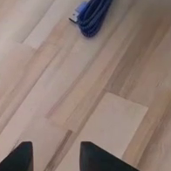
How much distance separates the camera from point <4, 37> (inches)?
13.5 in.

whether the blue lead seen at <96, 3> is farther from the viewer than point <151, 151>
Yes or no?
Yes.

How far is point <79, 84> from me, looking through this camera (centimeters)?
29.0 cm.

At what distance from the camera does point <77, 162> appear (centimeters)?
24.6 cm.

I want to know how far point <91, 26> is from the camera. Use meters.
0.321 m.

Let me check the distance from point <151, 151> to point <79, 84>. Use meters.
0.094 m.

